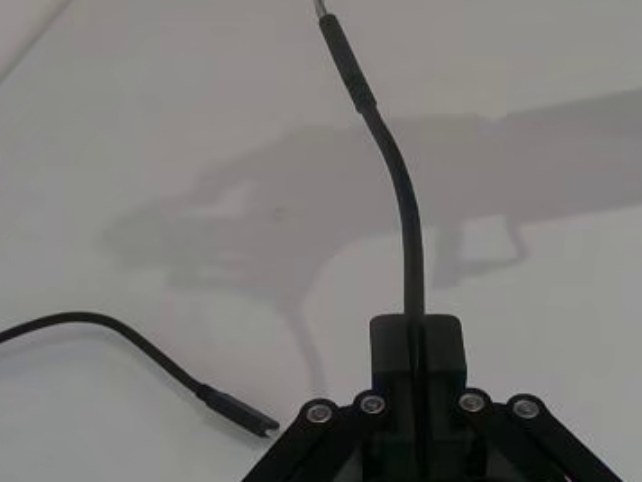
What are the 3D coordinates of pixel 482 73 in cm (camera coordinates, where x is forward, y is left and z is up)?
(39.5, -9.1, 9.4)

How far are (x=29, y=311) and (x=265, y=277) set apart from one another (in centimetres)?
11.7

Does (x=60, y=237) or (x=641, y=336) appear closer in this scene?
(x=641, y=336)

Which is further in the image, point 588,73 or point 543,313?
point 588,73

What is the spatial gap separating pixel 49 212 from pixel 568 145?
0.27m

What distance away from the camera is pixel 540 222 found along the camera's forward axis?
1.040ft

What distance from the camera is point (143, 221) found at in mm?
369

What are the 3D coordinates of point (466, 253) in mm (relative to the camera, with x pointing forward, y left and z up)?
(313, -65, -6)

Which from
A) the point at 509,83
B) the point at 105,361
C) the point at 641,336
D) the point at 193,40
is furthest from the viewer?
the point at 193,40

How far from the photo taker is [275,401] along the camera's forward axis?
28.4 centimetres

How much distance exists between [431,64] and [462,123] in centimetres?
5.7

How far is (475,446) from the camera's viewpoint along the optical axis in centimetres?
14.2

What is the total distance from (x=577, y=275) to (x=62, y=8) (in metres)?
0.48

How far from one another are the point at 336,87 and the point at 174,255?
140 mm

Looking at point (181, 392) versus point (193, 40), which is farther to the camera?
point (193, 40)

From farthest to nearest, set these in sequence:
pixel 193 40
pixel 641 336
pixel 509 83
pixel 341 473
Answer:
pixel 193 40
pixel 509 83
pixel 641 336
pixel 341 473

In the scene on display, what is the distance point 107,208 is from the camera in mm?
382

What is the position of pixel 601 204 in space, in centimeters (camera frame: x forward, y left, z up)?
(31.7, -12.9, 1.7)

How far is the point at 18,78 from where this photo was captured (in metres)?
0.50

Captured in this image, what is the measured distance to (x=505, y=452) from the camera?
0.14 m

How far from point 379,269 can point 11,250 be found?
7.70 inches

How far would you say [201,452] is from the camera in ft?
0.93

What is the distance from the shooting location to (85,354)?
33.0 centimetres
